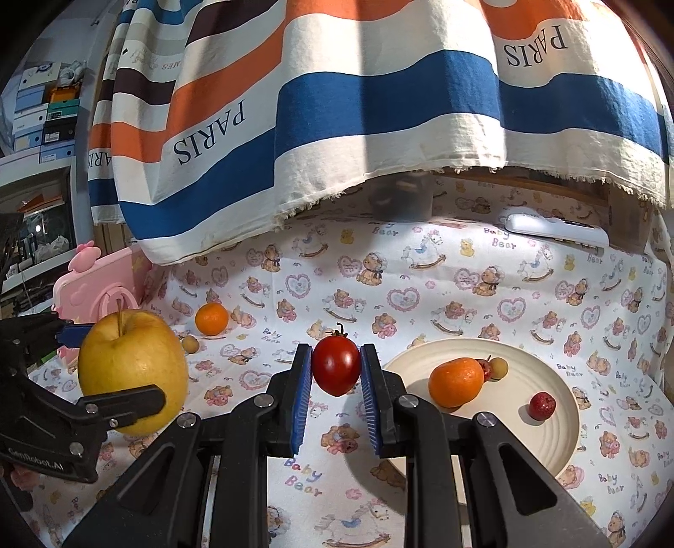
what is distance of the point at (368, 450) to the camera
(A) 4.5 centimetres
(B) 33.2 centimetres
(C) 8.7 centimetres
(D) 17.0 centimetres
D
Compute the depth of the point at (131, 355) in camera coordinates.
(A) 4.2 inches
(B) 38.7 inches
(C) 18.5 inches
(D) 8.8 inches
A
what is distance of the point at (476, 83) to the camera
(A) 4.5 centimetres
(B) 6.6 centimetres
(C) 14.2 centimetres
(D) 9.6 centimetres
C
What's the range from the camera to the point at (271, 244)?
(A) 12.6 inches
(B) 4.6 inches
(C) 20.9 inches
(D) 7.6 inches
A
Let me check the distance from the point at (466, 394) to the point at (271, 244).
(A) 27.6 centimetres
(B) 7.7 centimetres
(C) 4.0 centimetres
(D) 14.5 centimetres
A
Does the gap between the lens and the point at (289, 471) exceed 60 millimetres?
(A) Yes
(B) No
A
